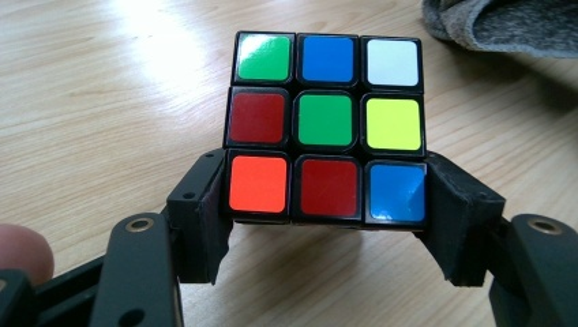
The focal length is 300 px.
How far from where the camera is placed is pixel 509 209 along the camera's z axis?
0.146 meters

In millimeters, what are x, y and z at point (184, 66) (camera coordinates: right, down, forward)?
(-70, -65, 197)

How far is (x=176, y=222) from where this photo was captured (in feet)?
0.235

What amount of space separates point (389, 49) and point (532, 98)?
0.173m

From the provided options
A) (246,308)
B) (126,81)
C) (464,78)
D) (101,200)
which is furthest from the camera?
(464,78)

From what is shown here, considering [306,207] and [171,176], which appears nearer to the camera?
[306,207]

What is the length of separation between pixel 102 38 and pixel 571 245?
0.265 m

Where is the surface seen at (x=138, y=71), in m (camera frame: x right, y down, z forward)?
(-0.098, -0.060, 0.191)

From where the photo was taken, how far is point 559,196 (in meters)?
0.152

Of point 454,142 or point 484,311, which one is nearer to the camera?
point 484,311

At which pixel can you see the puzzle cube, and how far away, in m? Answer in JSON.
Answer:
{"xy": [327, 126], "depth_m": 0.087}

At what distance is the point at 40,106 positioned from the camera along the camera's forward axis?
0.167 m

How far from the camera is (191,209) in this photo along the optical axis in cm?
7.0

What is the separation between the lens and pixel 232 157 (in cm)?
8.8

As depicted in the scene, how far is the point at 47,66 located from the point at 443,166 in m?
0.234

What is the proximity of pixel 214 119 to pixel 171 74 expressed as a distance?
0.052 metres

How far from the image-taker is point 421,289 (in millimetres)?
120

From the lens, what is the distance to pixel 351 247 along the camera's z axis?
12.9 centimetres
